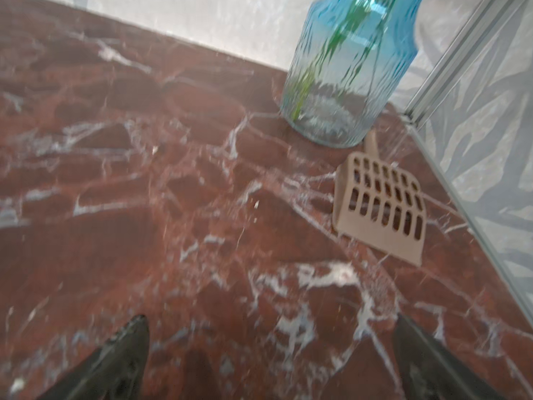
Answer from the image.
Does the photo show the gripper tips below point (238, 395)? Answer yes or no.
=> No.
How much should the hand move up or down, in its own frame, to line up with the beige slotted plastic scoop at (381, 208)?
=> Down by 0.031 meters.
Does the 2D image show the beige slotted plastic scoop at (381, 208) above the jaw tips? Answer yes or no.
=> Yes.
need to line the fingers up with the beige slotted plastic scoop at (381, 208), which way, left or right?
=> right
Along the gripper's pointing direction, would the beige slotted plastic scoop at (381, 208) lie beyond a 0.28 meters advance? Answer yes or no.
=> No.
